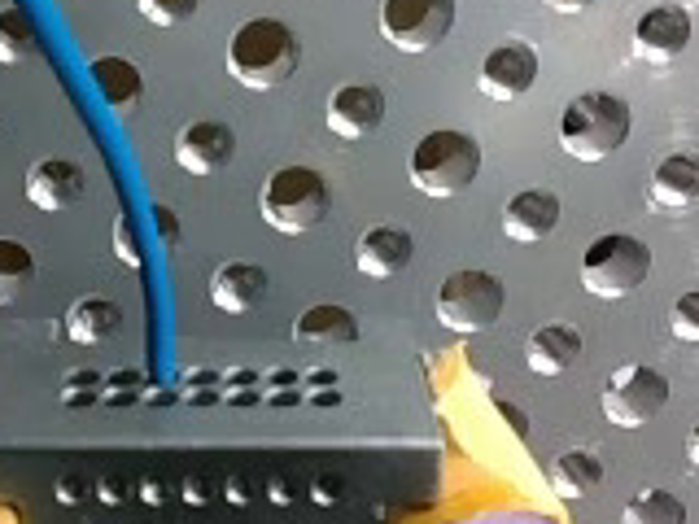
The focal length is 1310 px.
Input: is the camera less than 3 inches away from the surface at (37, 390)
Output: no
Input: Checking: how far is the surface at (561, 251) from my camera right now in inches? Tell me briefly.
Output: Close to 7.2 inches.
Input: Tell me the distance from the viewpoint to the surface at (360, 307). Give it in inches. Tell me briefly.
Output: Around 7.1 inches.
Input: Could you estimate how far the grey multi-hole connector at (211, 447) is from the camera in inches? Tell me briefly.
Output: Around 4.4 inches.
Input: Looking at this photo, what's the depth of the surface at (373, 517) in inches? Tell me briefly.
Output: Roughly 4.6 inches.
